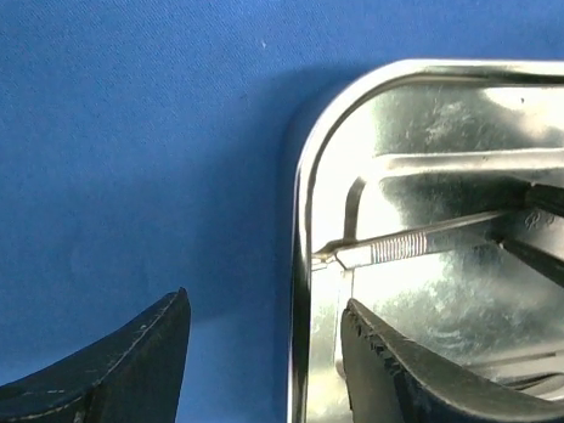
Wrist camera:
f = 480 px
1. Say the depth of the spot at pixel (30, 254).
The spot at pixel (30, 254) appears at a camera distance of 14.3 cm.
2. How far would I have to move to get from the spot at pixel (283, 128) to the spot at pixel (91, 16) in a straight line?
The Euclidean distance from the spot at pixel (283, 128) to the spot at pixel (91, 16) measures 6.2 cm.
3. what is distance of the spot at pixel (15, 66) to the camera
Relative to the camera, the spot at pixel (15, 66) sits at a depth of 12.7 cm.
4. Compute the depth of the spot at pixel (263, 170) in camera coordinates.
The camera sees the spot at pixel (263, 170) at a depth of 15.4 cm.
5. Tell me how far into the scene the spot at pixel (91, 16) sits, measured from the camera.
From where the picture was taken, the spot at pixel (91, 16) is about 12.9 cm away.
